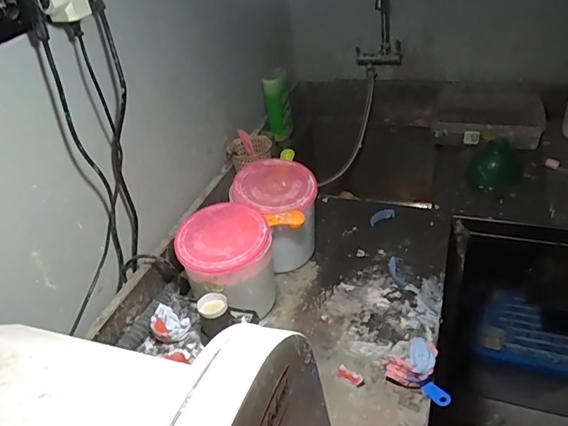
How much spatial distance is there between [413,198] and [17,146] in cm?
112.5

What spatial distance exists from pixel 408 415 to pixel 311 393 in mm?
309

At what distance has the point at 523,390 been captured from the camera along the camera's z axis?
139.6 cm

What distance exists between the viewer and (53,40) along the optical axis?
0.627 metres

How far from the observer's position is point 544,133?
1.131 m

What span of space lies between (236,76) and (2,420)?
866mm

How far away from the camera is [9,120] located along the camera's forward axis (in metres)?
0.565

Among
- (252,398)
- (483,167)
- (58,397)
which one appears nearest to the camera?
(252,398)

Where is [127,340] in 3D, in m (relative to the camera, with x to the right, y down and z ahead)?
(-0.255, 0.207, 0.747)

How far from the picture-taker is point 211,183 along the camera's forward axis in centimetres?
101.9

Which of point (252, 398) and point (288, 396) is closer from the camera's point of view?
point (252, 398)

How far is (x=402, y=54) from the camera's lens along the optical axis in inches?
50.37

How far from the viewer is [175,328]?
67.9 cm

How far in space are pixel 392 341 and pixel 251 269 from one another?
261 millimetres

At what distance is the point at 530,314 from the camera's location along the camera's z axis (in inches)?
55.64

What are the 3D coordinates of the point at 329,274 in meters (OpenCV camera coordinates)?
(0.088, 0.119, 0.886)

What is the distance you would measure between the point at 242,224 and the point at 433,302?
35.8 centimetres

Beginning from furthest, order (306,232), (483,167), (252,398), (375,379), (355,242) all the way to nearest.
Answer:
(483,167) → (355,242) → (306,232) → (375,379) → (252,398)

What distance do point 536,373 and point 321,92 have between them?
1.010 metres

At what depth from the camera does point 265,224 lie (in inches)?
29.85

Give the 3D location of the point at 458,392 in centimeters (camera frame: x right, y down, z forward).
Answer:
(55.5, 57.2, 146.0)

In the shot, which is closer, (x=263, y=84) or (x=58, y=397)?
(x=58, y=397)

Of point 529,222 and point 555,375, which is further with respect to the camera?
point 555,375
